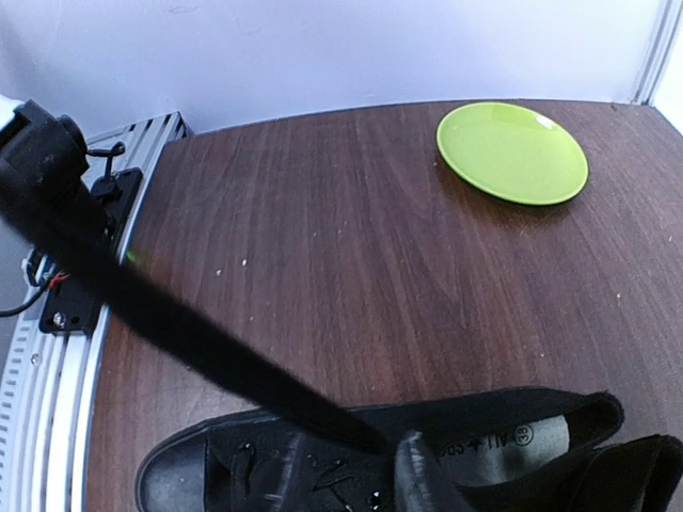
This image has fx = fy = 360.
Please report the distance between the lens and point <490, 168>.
About 30.6 centimeters
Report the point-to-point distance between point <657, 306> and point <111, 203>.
About 52.2 centimeters
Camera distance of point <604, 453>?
About 14.0 centimeters
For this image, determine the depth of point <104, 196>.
About 32.8 centimeters
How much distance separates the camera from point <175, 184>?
About 34.5 centimeters
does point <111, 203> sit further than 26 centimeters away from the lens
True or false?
True
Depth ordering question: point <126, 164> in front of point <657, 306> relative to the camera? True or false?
False
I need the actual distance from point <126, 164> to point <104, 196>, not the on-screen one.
About 6.7 centimeters
